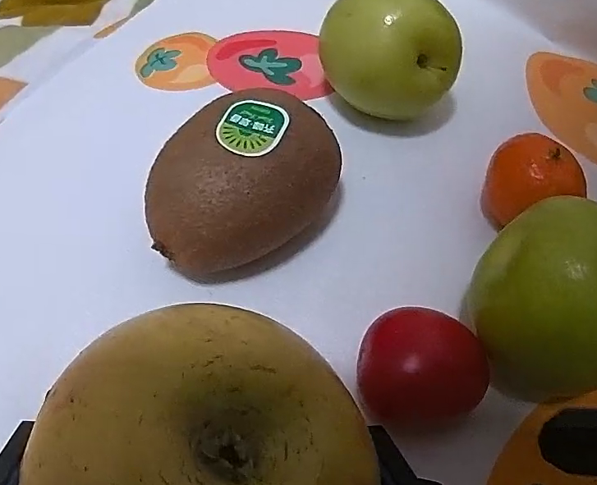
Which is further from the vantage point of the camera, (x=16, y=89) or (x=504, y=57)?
(x=16, y=89)

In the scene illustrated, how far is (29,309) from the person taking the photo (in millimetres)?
141

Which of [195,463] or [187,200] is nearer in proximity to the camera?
[195,463]

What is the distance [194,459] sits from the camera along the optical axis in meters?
0.065

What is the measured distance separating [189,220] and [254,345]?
61 mm

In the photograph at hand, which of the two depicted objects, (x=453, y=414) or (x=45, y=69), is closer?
(x=453, y=414)

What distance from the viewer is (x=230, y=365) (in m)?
0.075

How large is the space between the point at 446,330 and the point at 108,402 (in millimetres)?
82

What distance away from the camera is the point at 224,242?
0.442ft

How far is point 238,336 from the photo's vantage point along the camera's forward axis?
0.263 feet

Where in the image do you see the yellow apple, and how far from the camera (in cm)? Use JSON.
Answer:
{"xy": [199, 478], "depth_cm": 6.4}

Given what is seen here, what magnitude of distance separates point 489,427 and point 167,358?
9.8 centimetres

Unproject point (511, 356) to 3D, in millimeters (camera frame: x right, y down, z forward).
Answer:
(53, 26, 114)

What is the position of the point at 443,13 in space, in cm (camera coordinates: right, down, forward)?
(5.7, -8.6, 17.1)

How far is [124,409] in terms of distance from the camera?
0.067m

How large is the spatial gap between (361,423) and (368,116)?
5.52 inches

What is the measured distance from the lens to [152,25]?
0.242 m

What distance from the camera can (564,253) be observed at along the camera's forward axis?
0.104 metres
